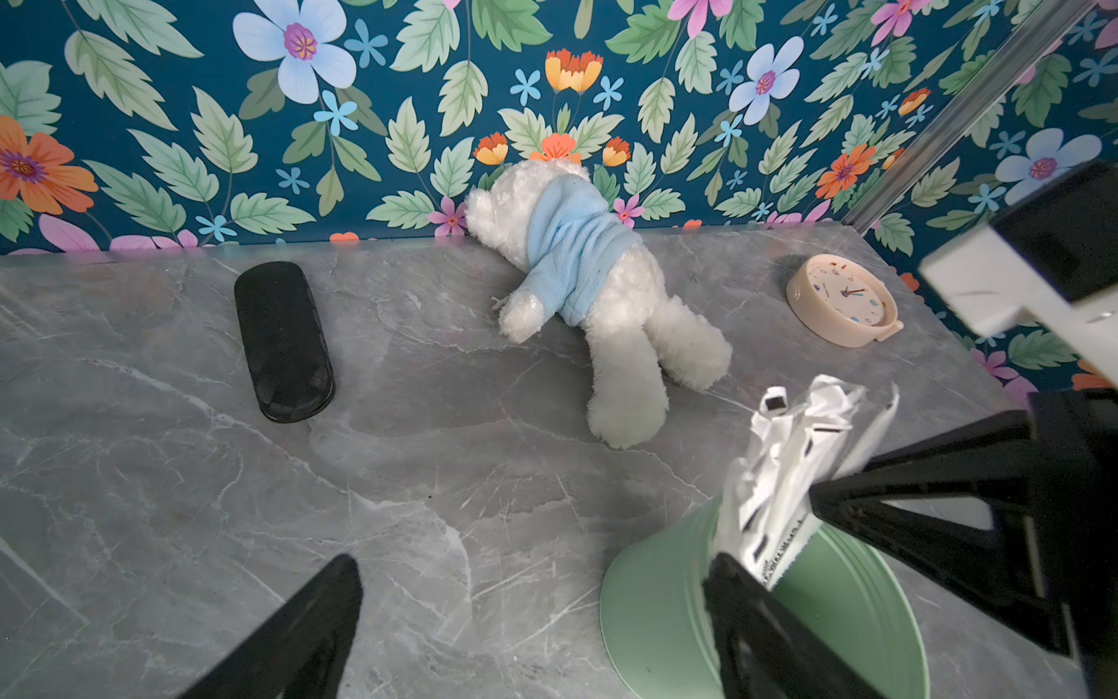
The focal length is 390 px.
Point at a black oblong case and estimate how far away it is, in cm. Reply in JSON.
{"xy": [277, 314], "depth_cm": 35.3}
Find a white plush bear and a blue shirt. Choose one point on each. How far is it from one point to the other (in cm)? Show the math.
White plush bear: at (545, 219), depth ≈ 38.1 cm
Blue shirt: at (580, 239), depth ≈ 37.0 cm
Offset across the image ≈ 3.9 cm
Depth offset = 38.1 − 37.0 = 1.1 cm
Straight-line distance = √(offset across the image² + depth offset²) = √(3.9² + 1.1²) = 4.1 cm
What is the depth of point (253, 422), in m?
0.333
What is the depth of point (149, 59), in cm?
30.8
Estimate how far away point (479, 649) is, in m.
0.275
